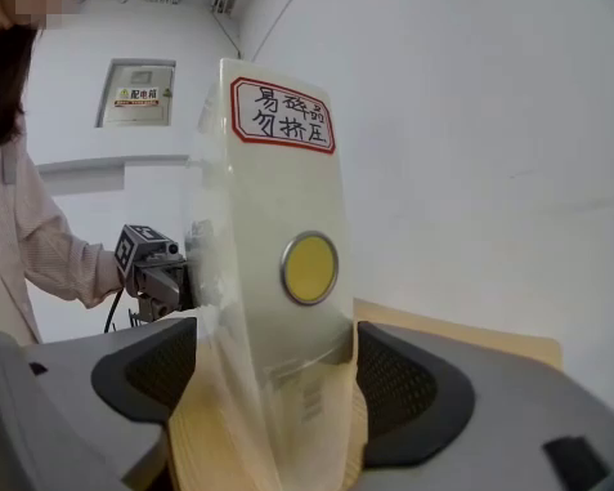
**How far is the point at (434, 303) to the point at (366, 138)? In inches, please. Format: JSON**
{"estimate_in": 18.2}

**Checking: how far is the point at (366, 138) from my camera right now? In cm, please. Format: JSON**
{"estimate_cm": 49.2}

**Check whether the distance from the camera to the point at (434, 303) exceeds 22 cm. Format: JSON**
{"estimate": true}

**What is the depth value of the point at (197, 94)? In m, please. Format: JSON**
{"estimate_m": 0.847}

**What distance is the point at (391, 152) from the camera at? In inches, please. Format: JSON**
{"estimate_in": 17.7}

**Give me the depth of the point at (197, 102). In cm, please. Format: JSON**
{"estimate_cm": 85.5}

